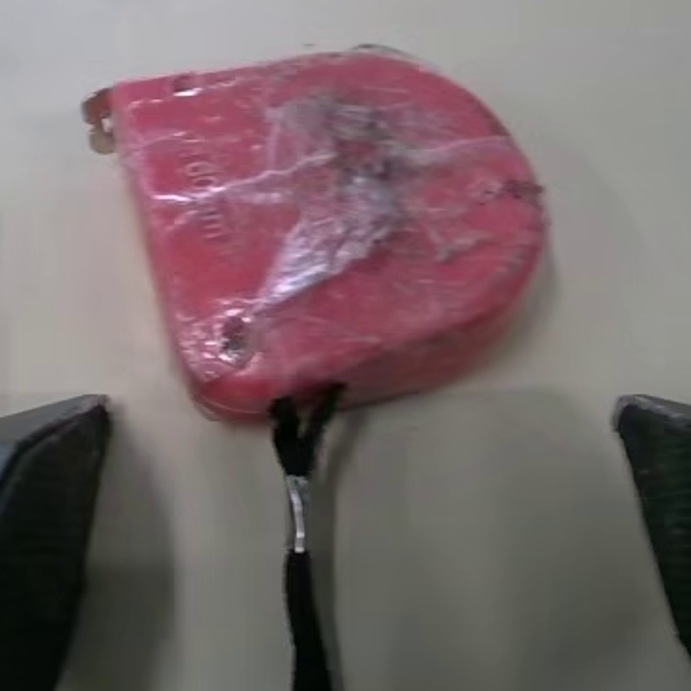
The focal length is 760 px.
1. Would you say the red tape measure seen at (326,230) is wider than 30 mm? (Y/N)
Y.
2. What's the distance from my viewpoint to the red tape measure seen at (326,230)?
10.2 cm.
